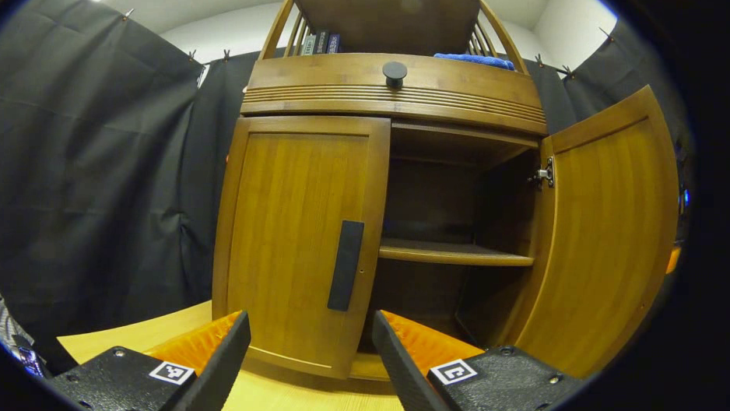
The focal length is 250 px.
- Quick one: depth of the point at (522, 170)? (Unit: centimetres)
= 41.4
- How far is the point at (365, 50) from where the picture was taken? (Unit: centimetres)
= 75.2
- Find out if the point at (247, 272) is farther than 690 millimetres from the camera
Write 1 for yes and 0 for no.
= 0
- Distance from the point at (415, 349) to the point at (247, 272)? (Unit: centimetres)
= 32.9
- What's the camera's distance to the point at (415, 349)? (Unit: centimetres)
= 10.3
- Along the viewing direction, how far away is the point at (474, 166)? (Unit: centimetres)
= 64.6
